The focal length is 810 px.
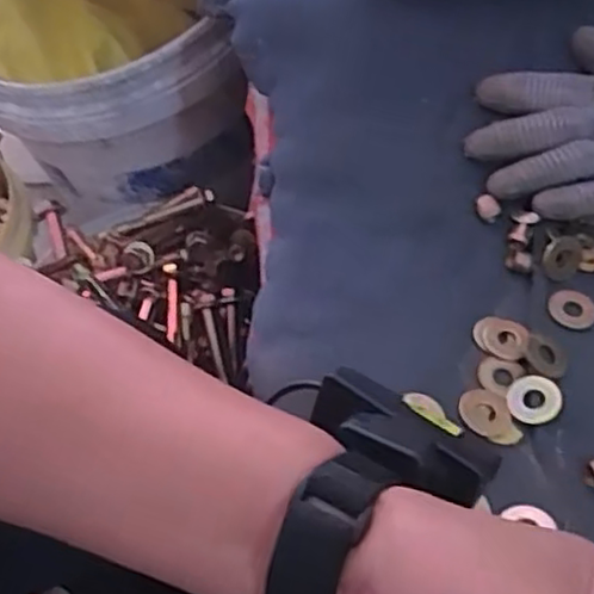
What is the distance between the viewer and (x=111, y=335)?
315 mm

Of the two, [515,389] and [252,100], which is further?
[252,100]

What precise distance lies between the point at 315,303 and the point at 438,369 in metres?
0.07

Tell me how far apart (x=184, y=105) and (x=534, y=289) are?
38.9 cm

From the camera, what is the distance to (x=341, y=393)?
0.30 meters

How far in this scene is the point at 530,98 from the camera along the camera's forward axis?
17.82 inches

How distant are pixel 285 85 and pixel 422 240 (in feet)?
0.47

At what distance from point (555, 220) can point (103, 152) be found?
1.426ft

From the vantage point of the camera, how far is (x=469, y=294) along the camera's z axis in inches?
16.54

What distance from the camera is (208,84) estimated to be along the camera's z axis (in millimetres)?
698

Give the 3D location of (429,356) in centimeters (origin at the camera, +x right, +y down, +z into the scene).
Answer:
(6.5, 2.8, 39.1)

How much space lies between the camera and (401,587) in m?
0.24

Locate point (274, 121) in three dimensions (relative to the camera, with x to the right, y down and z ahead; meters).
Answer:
(-0.013, -0.112, 0.511)

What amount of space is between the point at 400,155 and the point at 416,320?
0.12m

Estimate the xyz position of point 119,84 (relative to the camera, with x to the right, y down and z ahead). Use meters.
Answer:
(-0.142, -0.174, 0.662)

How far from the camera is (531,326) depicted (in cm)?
41.1

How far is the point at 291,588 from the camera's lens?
26.1cm

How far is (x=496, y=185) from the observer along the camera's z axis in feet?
1.46

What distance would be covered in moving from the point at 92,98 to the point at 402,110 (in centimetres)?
29.8
